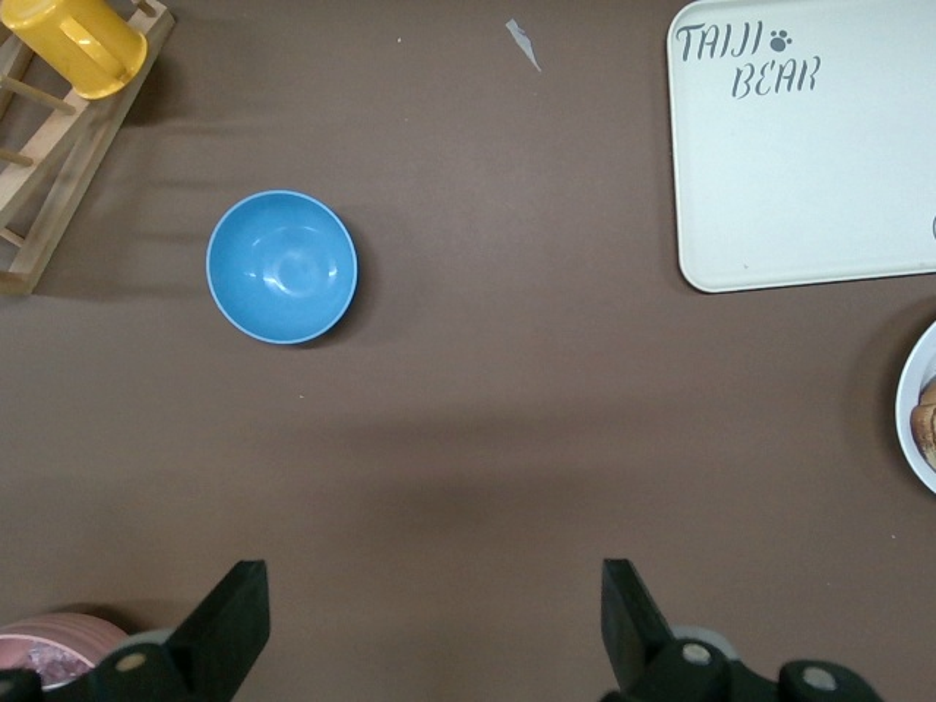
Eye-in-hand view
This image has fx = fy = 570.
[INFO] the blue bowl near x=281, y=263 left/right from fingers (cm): 17 to the left
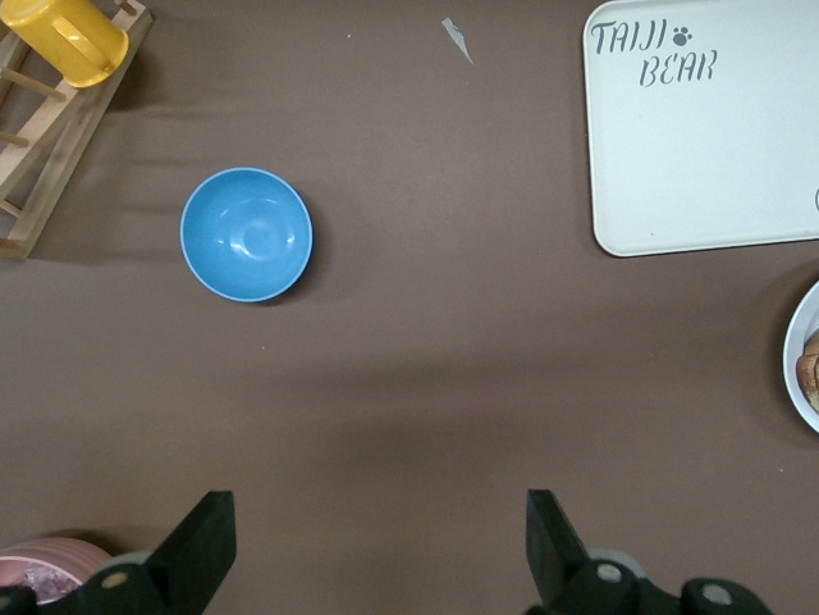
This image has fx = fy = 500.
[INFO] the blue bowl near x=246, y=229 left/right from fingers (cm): 17 to the left
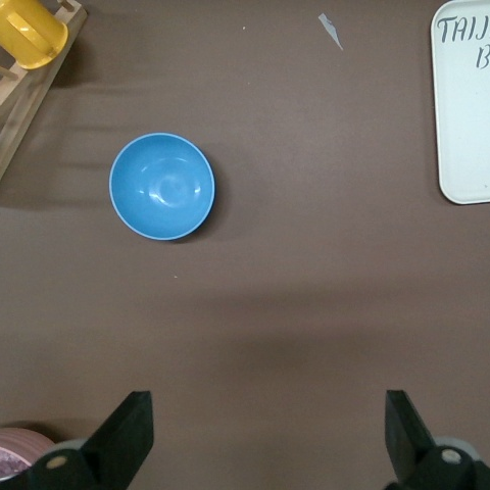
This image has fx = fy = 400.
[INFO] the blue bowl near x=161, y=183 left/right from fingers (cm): 17 to the left
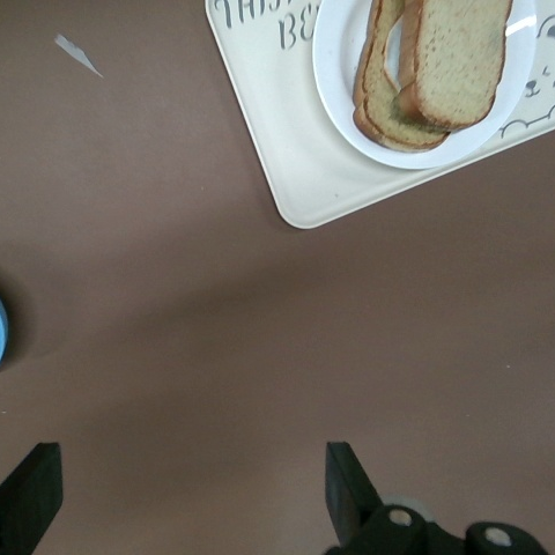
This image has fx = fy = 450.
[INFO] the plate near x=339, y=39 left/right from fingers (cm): 12 to the right
